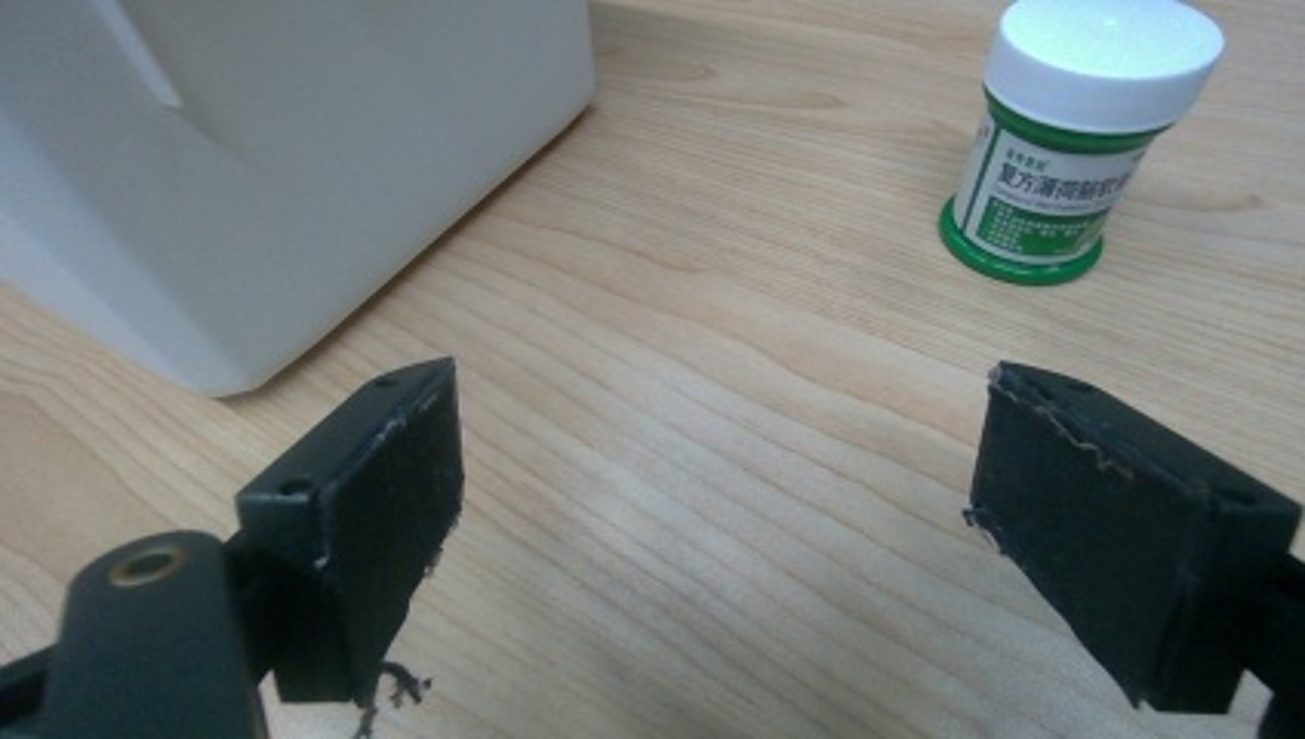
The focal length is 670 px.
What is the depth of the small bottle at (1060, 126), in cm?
13.9
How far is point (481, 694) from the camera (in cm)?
11.5
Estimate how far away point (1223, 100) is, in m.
0.210
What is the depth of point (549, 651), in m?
0.119
